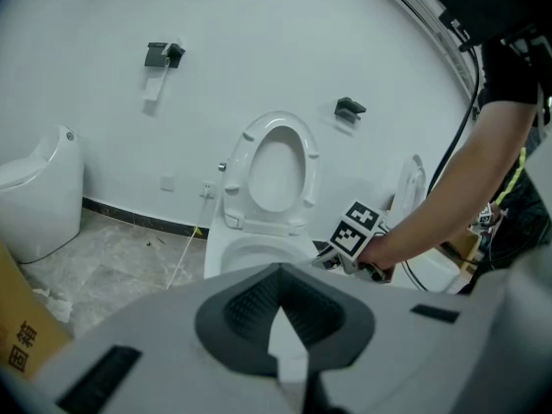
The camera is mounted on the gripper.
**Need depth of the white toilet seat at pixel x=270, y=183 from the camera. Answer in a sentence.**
Relative to the camera, the white toilet seat at pixel x=270, y=183 sits at a depth of 0.574 meters.

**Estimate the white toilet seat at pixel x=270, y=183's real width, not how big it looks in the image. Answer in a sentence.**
In reality, the white toilet seat at pixel x=270, y=183 is 0.338 meters wide.

